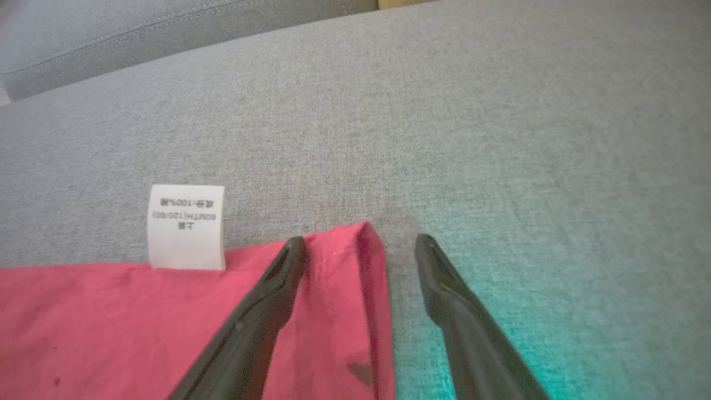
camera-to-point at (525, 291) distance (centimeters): 9.2
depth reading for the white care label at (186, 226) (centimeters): 9.7
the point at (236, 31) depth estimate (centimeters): 31.6
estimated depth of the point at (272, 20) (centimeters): 31.1
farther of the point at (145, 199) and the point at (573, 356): point at (145, 199)
